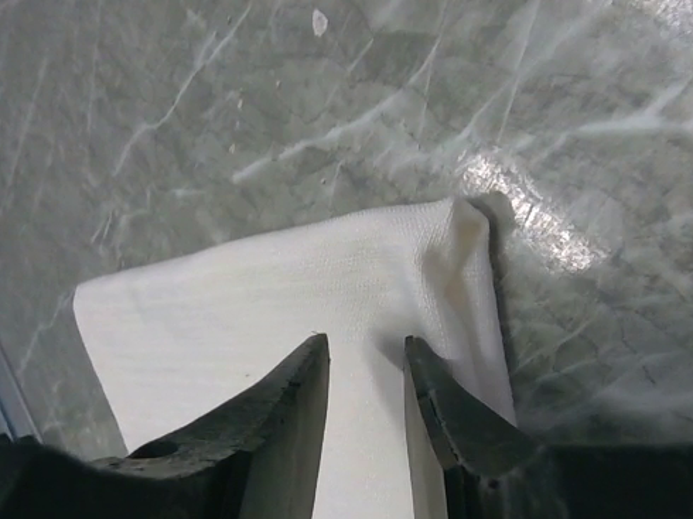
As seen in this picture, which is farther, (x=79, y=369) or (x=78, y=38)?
(x=79, y=369)

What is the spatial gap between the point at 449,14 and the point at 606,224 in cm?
6.1

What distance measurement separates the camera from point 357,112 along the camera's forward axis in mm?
155

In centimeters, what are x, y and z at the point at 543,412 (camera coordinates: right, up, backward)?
(4.6, -3.6, -12.6)

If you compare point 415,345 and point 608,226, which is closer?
point 608,226

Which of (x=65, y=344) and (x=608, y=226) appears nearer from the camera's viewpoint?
(x=608, y=226)

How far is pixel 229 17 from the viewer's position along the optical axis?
7.49 inches

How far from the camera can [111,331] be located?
29.4 centimetres

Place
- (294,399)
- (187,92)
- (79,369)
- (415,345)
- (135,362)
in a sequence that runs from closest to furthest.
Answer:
1. (294,399)
2. (415,345)
3. (187,92)
4. (135,362)
5. (79,369)

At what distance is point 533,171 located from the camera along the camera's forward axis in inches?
4.70

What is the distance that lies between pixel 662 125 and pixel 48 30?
31.5 cm

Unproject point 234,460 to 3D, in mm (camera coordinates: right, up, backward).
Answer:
(-14, -25, -70)

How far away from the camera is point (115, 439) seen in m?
0.344

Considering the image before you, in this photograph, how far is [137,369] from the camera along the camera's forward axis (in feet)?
0.920

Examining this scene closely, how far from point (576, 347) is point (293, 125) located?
107mm

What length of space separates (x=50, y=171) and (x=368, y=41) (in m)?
0.269

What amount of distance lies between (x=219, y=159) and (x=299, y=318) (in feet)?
0.229

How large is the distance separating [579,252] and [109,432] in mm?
326

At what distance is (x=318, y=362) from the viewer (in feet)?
0.424

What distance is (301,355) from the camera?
5.02 inches

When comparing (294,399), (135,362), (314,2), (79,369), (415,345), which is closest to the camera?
(294,399)

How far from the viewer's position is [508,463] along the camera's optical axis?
6.7cm

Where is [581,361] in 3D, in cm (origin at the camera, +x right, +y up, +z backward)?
(5.2, -2.2, -11.7)
